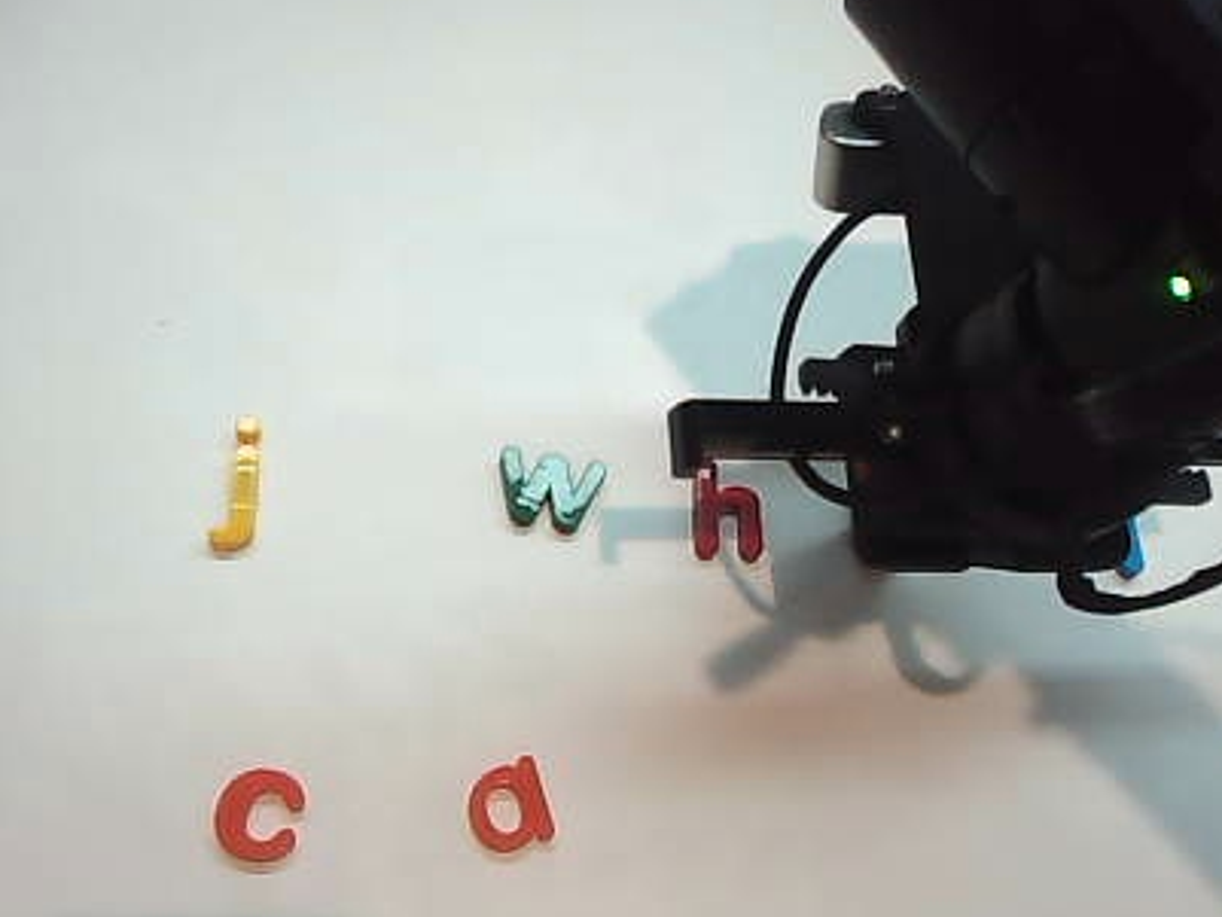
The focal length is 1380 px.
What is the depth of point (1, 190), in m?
0.446
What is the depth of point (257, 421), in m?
0.419
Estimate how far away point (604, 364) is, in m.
0.447
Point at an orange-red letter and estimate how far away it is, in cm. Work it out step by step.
Location: (522, 781)
Edge pixels: (494, 769), (520, 847)
Apparent size = sqrt((520 - 494)^2 + (847 - 769)^2) = 82 px
Real size ≈ 2.2 cm
Distance = focal length * real size / apparent size = 1380 * 2.2 / 82 = 37.0 cm
